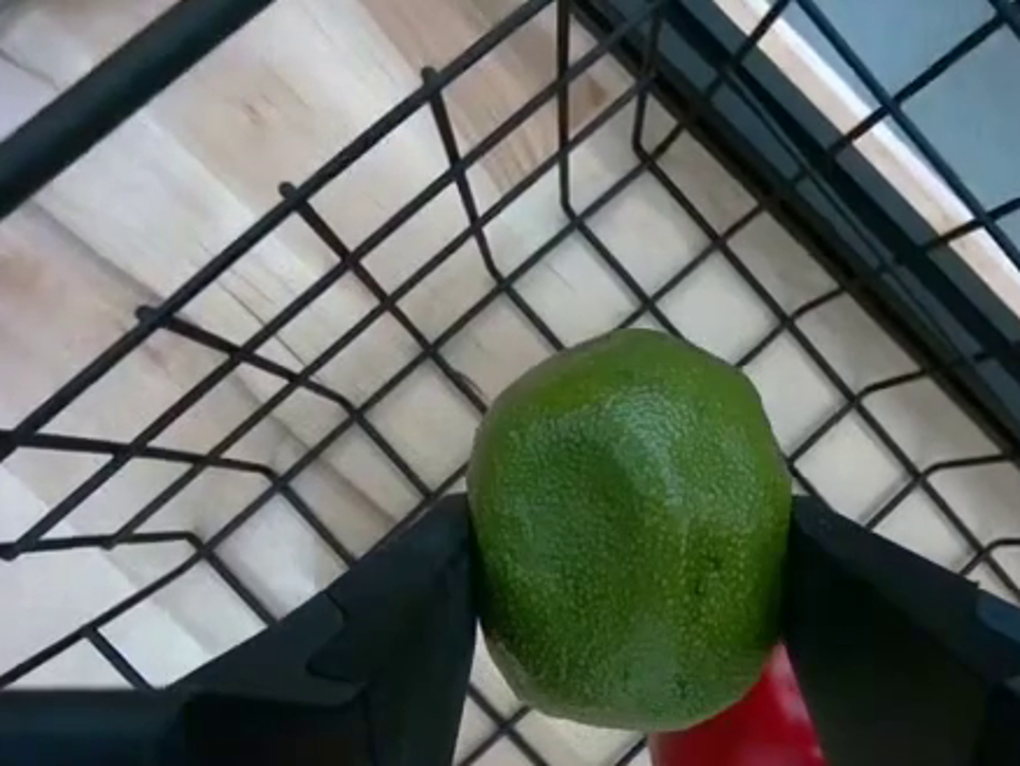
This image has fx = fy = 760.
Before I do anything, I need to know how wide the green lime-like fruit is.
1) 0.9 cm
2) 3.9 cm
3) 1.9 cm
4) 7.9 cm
2)
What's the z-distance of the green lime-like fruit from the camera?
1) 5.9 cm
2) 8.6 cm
2)
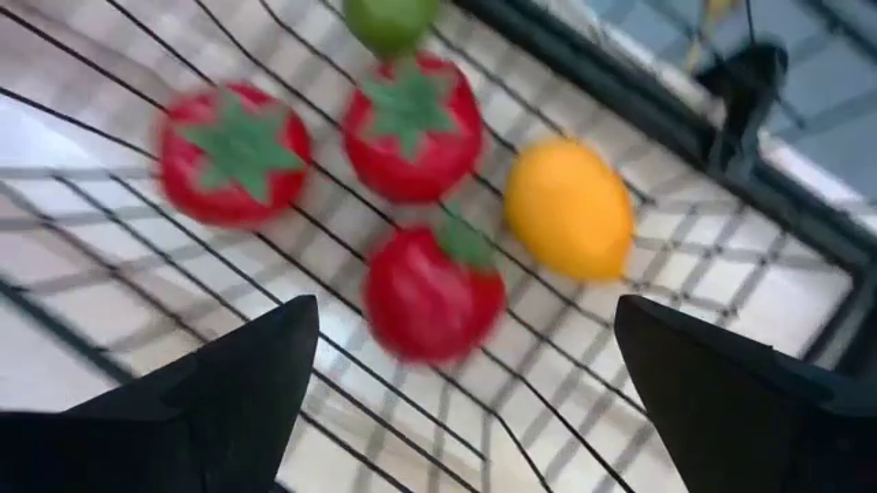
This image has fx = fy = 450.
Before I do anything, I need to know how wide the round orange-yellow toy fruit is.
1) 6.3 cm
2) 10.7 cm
1)
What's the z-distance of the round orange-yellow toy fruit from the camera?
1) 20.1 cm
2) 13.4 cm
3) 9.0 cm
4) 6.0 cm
1)
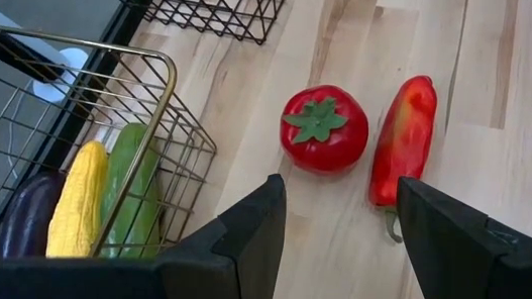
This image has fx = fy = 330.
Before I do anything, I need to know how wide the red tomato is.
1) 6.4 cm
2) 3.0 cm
1)
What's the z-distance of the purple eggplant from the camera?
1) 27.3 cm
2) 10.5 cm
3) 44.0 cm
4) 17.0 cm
1)
